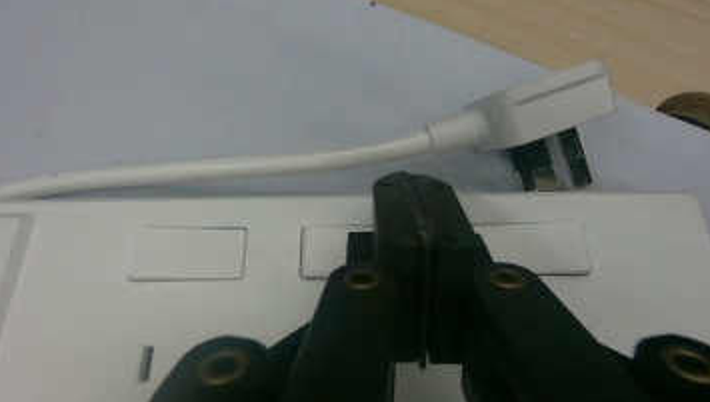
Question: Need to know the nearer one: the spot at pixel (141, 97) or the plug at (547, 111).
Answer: The plug at (547, 111), I think.

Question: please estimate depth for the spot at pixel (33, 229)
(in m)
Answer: 0.120 metres or so.

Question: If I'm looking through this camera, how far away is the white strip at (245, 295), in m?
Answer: I'd estimate 0.111 metres.

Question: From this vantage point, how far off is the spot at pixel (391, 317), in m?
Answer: Roughly 0.064 metres from the viewpoint.

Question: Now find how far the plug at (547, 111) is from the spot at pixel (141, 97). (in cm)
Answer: Around 14.3 centimetres, point to point.

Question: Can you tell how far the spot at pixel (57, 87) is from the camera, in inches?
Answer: It's about 6.6 inches away.

